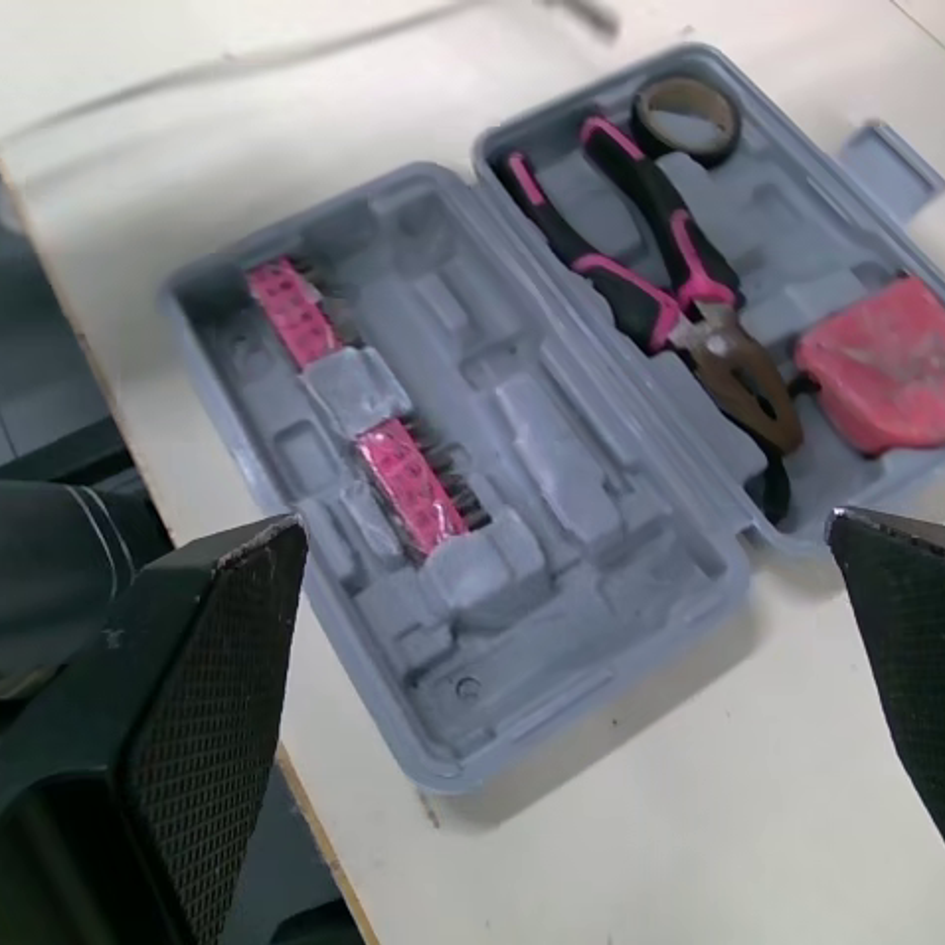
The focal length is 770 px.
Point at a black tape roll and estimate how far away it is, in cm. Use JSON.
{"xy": [679, 93], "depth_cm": 31.9}
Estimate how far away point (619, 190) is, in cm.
30.3
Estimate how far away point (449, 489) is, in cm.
25.1
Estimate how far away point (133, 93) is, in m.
0.34
